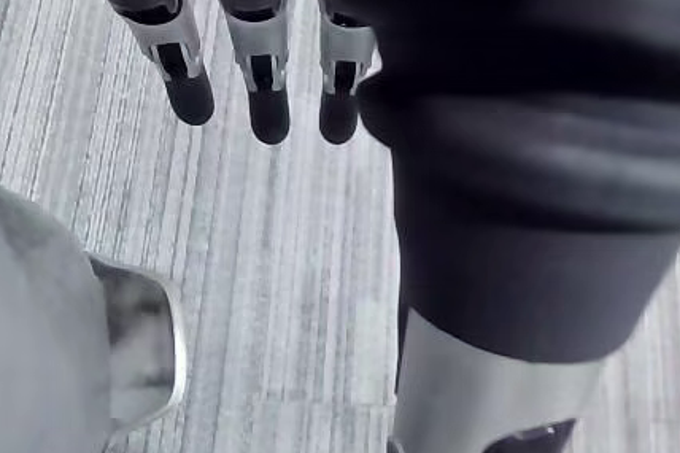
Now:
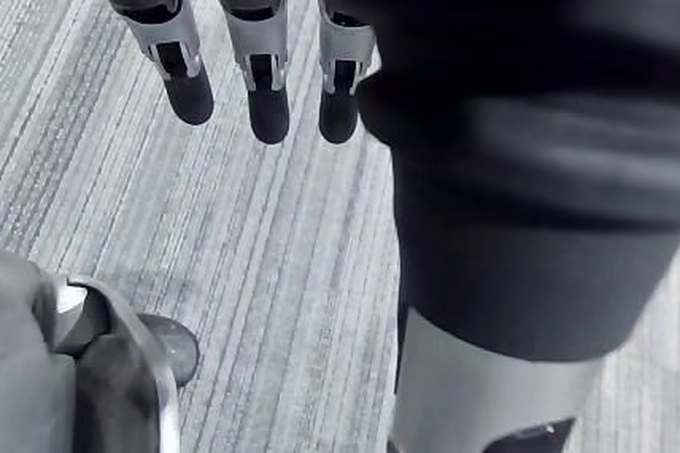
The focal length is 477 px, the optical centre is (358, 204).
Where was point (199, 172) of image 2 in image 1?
[111, 153]
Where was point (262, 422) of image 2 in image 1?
[211, 383]
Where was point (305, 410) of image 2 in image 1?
[252, 367]
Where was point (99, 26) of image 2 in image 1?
out of view
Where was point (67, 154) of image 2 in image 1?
out of view
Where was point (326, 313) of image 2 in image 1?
[261, 275]
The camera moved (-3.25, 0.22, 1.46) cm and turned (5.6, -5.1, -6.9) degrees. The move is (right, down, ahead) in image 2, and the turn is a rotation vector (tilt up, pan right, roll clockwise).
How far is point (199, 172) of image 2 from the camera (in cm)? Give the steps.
In image 1: (111, 153)
Lens distortion: small
Corrected for the turn = (111, 153) rotated by (-5.6, 5.1, 6.9) degrees = (169, 175)
Parallax in x = 169 − 199 = -30 px
Pixels from centre = 169 − 358 = -189 px
Depth = (focal length × move right − pixels from centre × move ahead) / parallax = (477 × (-3.25) − (-189) × 1.46) / (-30) = (-1550.25 − (-275.94)) / (-30) = -1274.31 / (-30) = 42.5 cm
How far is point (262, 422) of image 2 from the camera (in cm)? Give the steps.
In image 1: (211, 383)
Lens distortion: small
Corrected for the turn = (211, 383) rotated by (-5.6, 5.1, 6.9) degrees = (228, 416)
Parallax in x = 228 − 262 = -34 px
Pixels from centre = 228 − 358 = -130 px
Depth = (focal length × move right − pixels from centre × move ahead) / parallax = (477 × (-3.25) − (-130) × 1.46) / (-34) = (-1550.25 − (-189.8)) / (-34) = -1360.45 / (-34) = 40.0 cm
